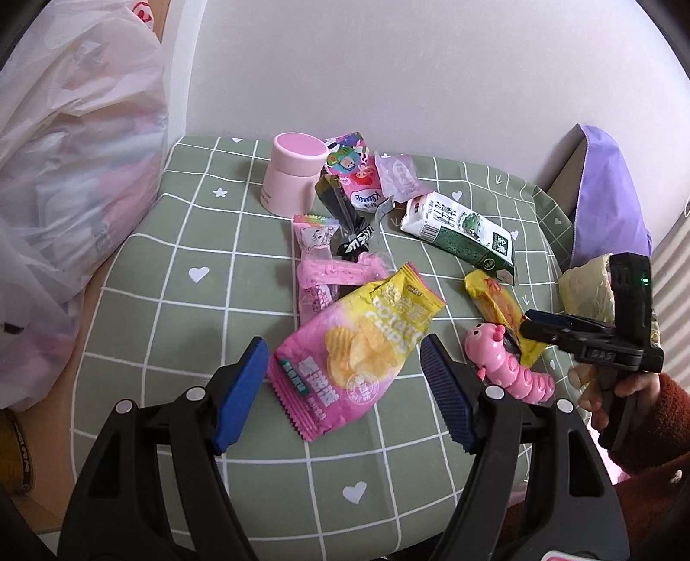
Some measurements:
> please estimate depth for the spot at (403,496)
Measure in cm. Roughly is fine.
Somewhere near 13 cm.
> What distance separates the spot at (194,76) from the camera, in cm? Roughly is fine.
It's 19 cm away.
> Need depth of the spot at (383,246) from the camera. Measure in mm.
Approximately 270 mm.
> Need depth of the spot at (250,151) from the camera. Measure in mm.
Maybe 284 mm.
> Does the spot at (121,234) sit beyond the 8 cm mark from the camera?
Yes.
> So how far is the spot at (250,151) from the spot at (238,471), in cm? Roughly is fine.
My estimate is 32 cm.
